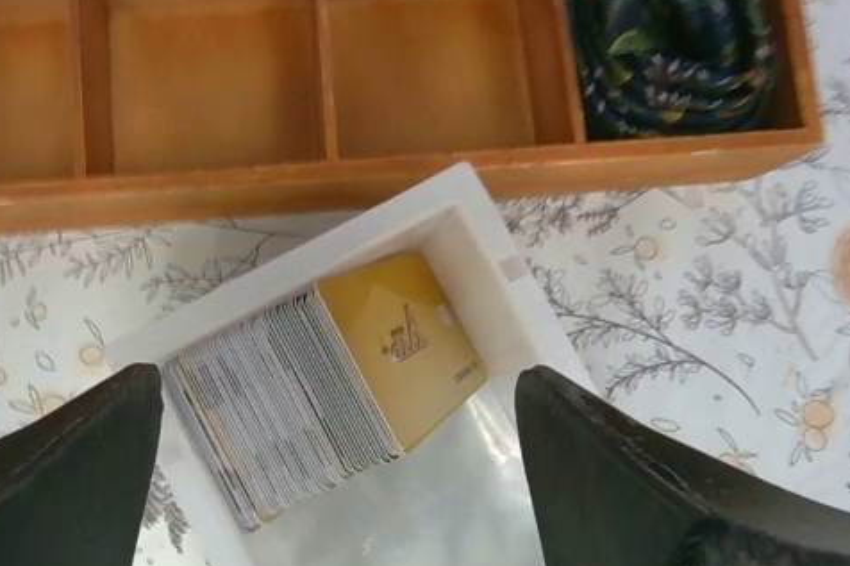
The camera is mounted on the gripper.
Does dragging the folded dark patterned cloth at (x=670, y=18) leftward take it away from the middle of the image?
no
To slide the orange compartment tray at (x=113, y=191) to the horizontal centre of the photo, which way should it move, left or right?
right
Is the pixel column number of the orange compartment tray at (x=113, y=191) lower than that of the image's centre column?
yes
